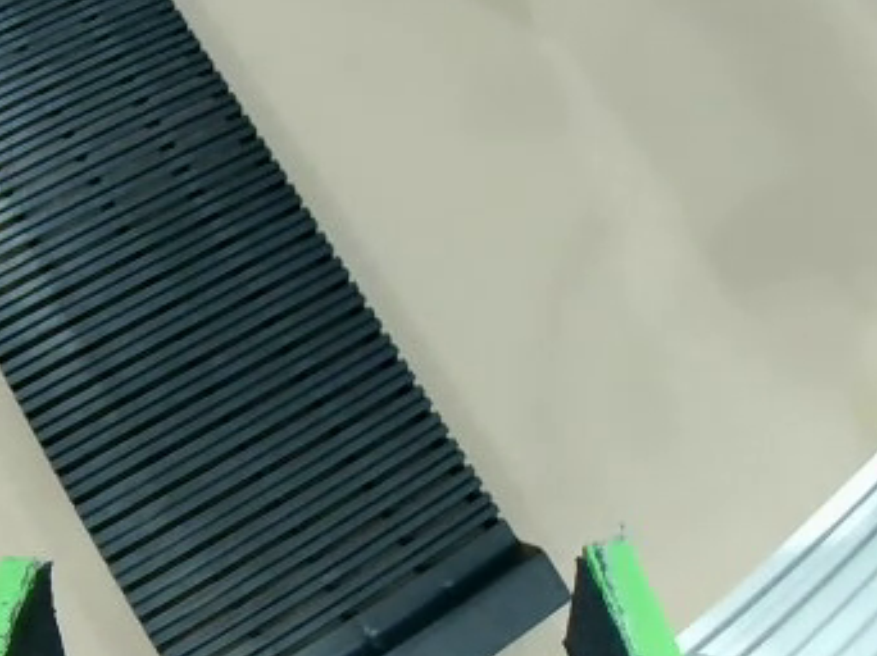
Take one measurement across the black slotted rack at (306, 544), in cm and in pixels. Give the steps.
True size ≈ 17.6 cm
Edge pixels: (23, 413), (317, 230)
Size in pixels = √((317 − 23)² + (413 − 230)²) = 346 px
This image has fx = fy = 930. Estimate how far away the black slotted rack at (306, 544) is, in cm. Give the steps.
Distance = focal length × true size / size in pixels = 930 × 17.6 / 346 = 47.3 cm
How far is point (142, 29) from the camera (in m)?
0.504
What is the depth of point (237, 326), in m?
0.461
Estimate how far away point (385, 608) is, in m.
0.427
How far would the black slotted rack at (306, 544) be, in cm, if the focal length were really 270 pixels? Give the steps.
Distance = focal length × true size / size in pixels = 270 × 17.6 / 346 = 13.7 cm
